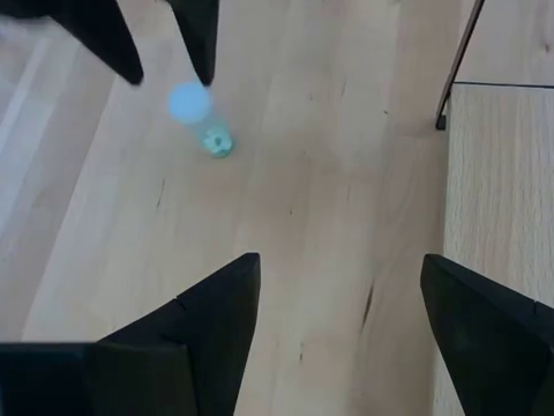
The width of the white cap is 3 cm.
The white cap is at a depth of 23 cm.
